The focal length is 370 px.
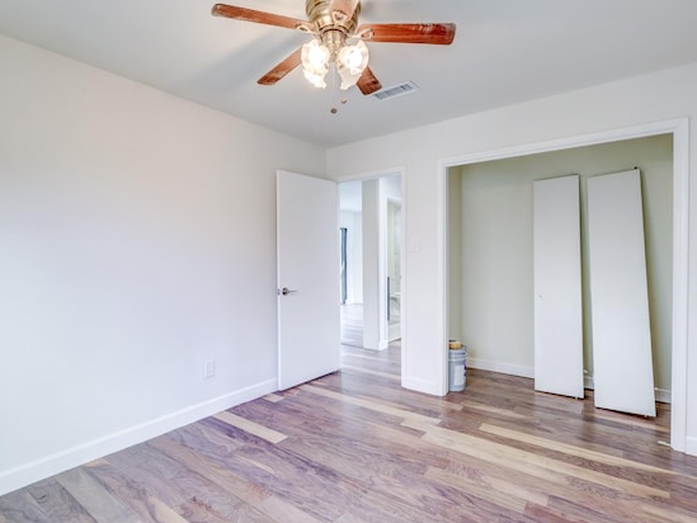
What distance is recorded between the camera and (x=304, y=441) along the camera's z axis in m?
2.56

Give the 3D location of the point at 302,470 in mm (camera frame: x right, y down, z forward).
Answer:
(-278, 1248, 2211)

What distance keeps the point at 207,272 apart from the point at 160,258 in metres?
0.40

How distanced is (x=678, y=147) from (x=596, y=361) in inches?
68.2

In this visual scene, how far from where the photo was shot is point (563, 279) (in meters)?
3.51

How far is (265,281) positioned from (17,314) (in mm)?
1803

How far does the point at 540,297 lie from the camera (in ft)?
11.8

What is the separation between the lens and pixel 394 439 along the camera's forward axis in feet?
8.49

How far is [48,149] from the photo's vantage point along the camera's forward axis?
6.84ft

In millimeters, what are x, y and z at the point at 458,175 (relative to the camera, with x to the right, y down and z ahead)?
(1256, -984, 4315)

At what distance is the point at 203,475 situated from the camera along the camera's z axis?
2.15 metres

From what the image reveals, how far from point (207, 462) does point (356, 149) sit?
10.0ft

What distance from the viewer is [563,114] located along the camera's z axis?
2.81m

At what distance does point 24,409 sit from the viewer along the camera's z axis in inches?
78.7

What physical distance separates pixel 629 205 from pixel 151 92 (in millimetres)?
3858

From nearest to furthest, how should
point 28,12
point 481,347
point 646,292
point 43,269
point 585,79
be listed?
point 28,12 < point 43,269 < point 585,79 < point 646,292 < point 481,347

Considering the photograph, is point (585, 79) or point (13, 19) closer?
point (13, 19)

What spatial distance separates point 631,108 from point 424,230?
1.65m

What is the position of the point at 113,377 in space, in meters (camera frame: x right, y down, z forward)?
(-1.54, 0.76, 2.36)

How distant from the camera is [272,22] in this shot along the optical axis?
1.49 metres

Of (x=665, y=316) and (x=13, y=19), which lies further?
(x=665, y=316)

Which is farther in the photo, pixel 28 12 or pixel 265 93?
pixel 265 93

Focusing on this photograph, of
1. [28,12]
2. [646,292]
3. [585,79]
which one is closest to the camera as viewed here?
[28,12]
